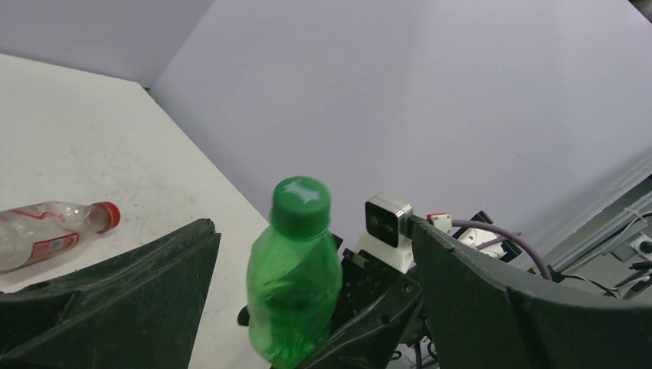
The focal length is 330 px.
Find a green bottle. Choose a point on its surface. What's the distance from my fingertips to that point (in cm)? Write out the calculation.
Where the fingertips would meet: at (312, 226), depth ≈ 14.9 cm
Green bottle: at (295, 268), depth ≈ 17.0 cm
Ahead = object depth − fingertip depth = 17.0 − 14.9 = 2.1 cm
Right of the fingertips ≈ -0.9 cm
Down from the fingertips ≈ 2.4 cm
Total distance = √(ahead² + right² + down²) = √(2.1² + (-0.9)² + 2.4²) = 3.3 cm
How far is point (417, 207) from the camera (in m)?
0.82
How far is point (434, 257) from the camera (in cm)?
11.7
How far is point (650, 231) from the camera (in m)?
0.65
